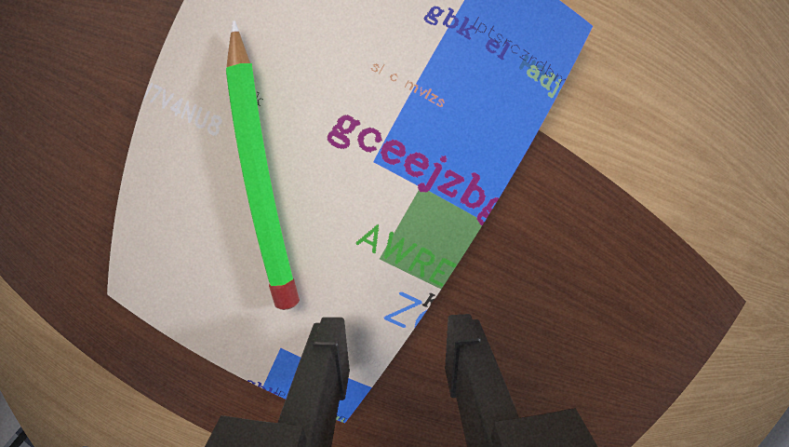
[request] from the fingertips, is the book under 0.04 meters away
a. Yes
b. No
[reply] b.
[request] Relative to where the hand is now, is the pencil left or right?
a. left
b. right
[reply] a.
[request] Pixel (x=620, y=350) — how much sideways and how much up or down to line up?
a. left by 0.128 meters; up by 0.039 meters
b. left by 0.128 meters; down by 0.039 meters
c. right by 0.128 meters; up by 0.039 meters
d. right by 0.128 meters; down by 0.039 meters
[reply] d.
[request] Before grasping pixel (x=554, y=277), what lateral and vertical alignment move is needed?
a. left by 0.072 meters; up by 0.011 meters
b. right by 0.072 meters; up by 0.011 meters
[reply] b.
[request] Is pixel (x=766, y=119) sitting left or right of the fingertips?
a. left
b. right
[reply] b.
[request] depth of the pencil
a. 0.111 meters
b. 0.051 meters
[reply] a.
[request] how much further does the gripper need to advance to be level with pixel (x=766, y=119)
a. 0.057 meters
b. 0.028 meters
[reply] b.
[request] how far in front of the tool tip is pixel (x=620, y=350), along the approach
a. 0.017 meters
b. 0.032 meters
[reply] b.
